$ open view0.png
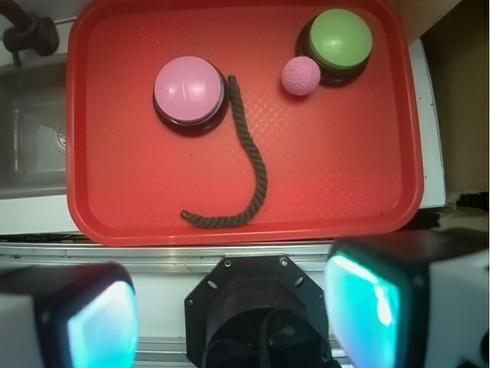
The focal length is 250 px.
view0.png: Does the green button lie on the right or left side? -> right
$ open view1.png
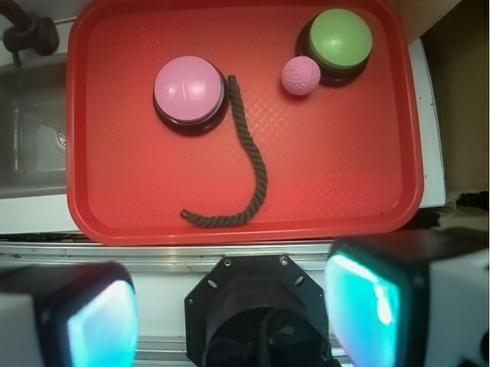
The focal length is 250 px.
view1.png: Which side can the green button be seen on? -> right
